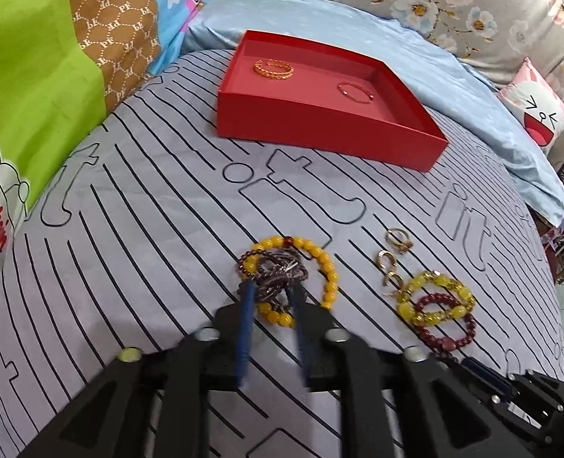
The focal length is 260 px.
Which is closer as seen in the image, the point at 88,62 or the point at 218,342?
the point at 218,342

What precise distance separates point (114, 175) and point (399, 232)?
24.6 centimetres

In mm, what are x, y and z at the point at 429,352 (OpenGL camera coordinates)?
(111, -93, -154)

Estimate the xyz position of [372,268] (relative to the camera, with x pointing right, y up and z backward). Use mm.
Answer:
(68, -30, -183)

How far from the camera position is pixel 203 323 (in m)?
0.139

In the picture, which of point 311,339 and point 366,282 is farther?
point 366,282

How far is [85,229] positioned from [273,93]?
258mm

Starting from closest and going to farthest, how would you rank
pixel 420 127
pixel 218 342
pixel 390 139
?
pixel 218 342 → pixel 390 139 → pixel 420 127

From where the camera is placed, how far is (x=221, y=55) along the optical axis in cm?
34.6

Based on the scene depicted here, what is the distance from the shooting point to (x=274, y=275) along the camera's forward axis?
153mm

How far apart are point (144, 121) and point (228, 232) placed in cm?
15.9

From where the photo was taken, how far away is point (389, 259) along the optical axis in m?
0.190

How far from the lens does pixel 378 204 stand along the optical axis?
0.219m

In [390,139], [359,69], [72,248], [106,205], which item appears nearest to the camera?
[72,248]

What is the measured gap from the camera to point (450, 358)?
0.487ft

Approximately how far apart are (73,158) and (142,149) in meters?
0.075

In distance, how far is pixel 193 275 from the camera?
153 mm

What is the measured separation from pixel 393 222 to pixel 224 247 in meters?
0.144

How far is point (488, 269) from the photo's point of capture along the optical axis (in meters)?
0.207

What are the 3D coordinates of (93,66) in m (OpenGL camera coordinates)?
(-0.198, 0.170, -0.176)

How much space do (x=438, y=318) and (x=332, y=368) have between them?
144mm

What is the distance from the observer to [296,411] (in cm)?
12.1

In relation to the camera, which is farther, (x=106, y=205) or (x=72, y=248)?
(x=106, y=205)
